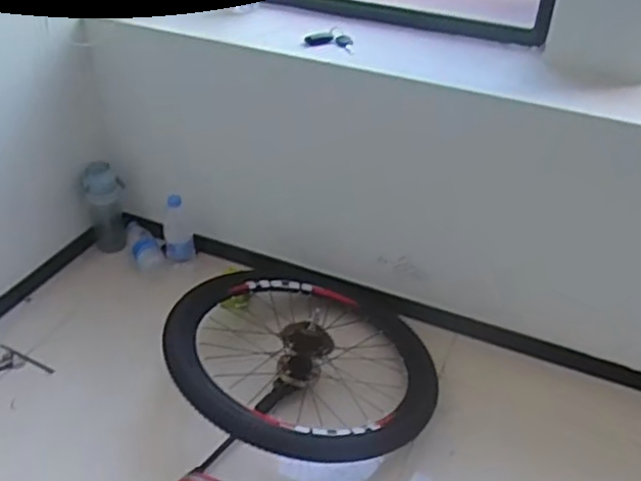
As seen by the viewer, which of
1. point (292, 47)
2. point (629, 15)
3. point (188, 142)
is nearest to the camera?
point (629, 15)

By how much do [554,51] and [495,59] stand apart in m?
0.110

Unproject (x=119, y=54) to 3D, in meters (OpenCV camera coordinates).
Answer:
(-0.403, -0.375, 1.333)

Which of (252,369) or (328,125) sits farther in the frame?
(328,125)

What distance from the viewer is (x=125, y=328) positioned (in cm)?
137.7

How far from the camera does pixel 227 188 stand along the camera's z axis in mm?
1486

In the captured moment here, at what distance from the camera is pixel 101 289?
1.473 meters

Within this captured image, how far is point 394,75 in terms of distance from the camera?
1.259 m

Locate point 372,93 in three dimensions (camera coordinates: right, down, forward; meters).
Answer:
(0.103, -0.295, 1.325)

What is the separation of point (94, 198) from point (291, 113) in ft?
1.642

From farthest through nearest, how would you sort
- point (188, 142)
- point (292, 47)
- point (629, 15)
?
point (188, 142) > point (292, 47) > point (629, 15)

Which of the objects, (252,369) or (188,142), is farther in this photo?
(188,142)

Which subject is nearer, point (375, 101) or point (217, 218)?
point (375, 101)

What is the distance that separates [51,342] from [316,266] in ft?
1.921

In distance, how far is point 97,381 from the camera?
49.94 inches

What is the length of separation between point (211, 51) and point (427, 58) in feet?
1.401

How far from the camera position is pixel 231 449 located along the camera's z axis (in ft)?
3.829

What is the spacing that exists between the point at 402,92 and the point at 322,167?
0.802 feet

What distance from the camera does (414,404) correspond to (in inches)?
46.36

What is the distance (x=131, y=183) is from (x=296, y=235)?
15.58 inches

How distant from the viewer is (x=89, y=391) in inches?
49.24

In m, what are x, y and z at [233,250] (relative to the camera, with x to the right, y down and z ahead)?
(-0.204, 0.023, 1.552)

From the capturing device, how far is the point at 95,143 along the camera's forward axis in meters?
1.438
